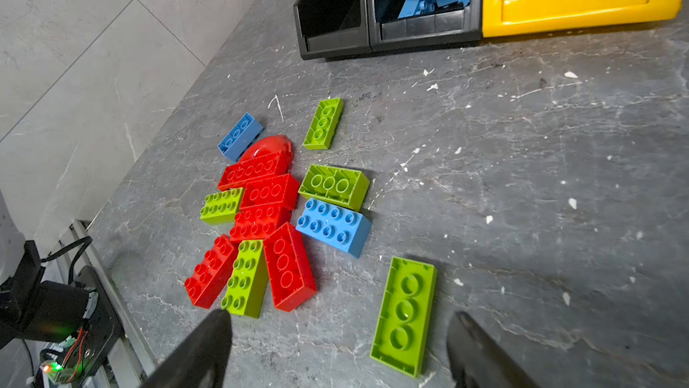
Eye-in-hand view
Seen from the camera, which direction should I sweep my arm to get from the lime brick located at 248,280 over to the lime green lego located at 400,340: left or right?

right

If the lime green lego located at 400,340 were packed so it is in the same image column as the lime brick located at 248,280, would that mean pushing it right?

no

